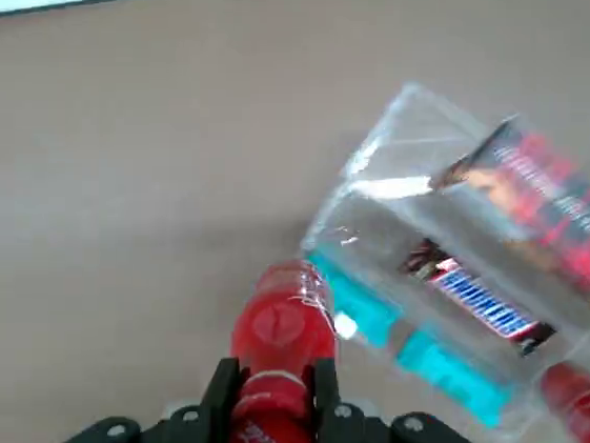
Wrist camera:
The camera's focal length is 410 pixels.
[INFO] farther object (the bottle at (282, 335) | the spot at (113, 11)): The spot at (113, 11)
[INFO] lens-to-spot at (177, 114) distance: 49.4 cm
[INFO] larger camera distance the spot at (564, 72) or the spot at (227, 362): The spot at (564, 72)
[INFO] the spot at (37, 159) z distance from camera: 53.1 cm
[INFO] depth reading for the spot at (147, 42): 49.5 cm
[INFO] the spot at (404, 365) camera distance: 44.1 cm
